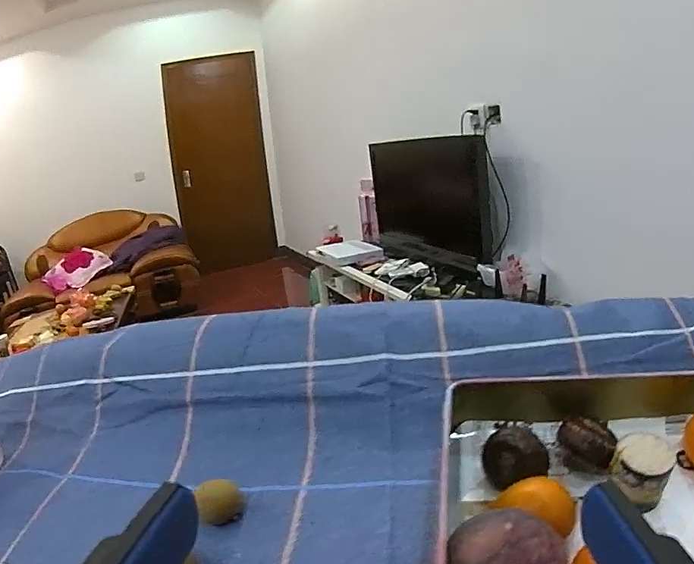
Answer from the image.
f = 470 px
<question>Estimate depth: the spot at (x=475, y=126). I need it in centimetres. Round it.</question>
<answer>160</answer>
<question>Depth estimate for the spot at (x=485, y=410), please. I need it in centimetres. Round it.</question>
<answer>25</answer>
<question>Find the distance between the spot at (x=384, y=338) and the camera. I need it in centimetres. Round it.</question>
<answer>31</answer>
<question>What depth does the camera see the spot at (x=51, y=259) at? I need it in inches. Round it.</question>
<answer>127</answer>
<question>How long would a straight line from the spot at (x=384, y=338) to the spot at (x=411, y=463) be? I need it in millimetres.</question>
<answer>87</answer>
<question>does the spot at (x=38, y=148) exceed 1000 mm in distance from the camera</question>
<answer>yes</answer>
